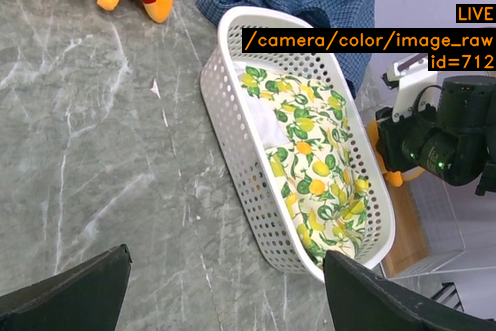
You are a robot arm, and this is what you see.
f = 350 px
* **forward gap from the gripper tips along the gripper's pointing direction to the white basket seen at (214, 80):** 30 cm.
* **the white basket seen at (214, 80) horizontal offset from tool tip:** Left 3 cm.
